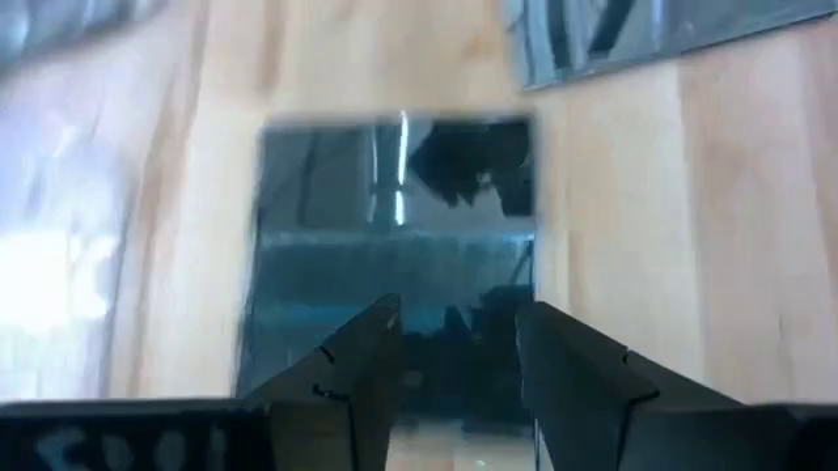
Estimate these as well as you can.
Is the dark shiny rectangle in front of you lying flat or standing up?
It is lying flat on the wooden surface.
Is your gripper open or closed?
It's open.
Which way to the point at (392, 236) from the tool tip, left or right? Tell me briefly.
Hmm, left.
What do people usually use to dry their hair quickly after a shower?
A hair dryer.
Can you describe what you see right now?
I see a blurry view past my black gripper fingers of a dark, glossy rectangular item on a light wooden surface, with other shiny items near the edges of the view.
